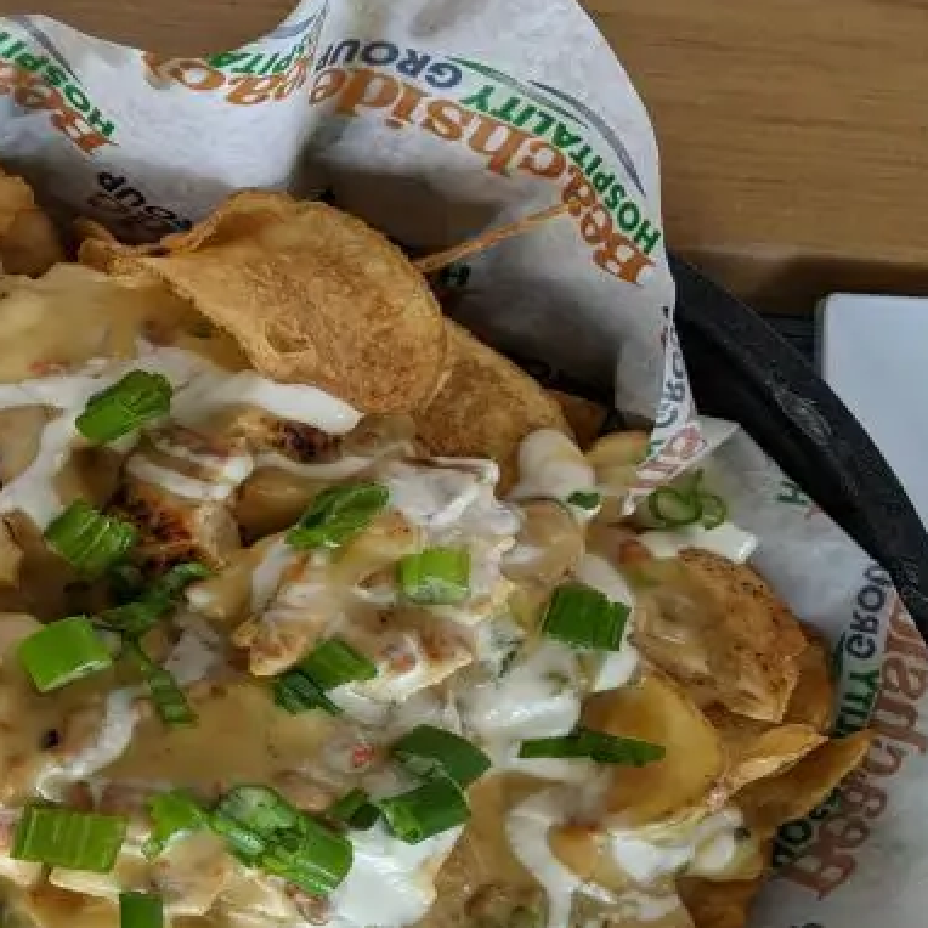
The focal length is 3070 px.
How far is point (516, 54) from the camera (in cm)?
50.7
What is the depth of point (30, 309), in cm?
49.4
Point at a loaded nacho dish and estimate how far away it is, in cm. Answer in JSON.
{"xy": [93, 751], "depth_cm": 46.3}
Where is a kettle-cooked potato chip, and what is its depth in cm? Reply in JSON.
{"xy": [312, 300], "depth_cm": 48.9}
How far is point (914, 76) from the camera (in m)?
0.594
